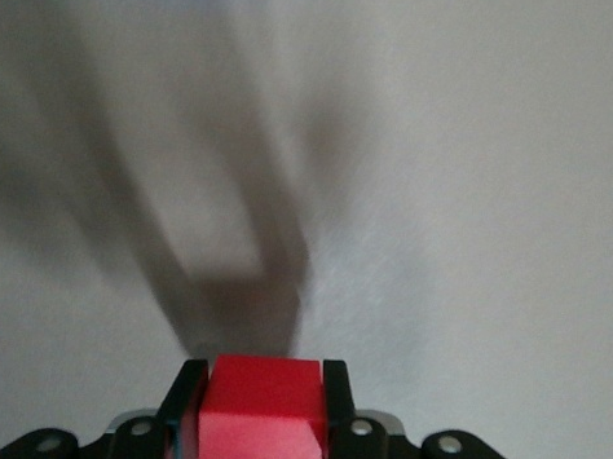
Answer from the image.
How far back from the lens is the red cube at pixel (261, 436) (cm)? 13.4 cm or so.
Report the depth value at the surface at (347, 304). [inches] Looks like 7.3 in.
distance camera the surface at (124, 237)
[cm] It's roughly 16.6 cm from the lens.
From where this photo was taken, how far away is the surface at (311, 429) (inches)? Estimated at 5.2 in.
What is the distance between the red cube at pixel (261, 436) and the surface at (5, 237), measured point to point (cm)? Just about 10.5 cm.
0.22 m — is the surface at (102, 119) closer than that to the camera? yes
